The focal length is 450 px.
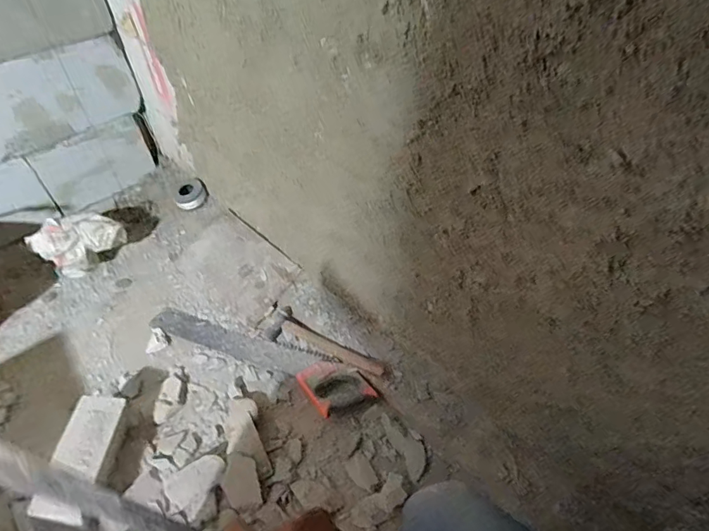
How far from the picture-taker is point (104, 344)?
1.054 m

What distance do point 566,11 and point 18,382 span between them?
1163 millimetres

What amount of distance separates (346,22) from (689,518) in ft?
2.625

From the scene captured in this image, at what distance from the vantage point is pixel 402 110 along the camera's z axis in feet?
1.877

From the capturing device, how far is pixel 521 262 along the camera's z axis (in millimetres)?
561

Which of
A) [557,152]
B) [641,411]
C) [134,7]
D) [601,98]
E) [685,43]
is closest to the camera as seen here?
[685,43]

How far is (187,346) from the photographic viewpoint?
1.052m

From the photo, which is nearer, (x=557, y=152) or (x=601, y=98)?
(x=601, y=98)

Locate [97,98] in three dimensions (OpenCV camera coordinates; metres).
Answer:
(-0.648, -0.425, 1.184)

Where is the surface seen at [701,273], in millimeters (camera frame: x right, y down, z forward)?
(320, 7, 399)

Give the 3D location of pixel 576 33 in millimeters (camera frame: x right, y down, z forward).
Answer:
(187, -196, 371)

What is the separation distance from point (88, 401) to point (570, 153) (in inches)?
35.26

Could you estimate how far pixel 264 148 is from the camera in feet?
2.980

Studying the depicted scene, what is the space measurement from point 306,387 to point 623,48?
78.5 centimetres

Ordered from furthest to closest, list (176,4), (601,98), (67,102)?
(67,102), (176,4), (601,98)

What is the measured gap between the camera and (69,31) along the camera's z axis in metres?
1.067

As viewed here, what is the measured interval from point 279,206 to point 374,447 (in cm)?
54.4

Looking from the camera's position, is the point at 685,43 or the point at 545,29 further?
the point at 545,29

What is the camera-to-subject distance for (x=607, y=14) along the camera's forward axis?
34.5 centimetres

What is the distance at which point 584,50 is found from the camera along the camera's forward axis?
14.73 inches

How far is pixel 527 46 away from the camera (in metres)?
0.409

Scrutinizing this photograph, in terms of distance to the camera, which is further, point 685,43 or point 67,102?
point 67,102

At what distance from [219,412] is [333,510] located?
0.986ft
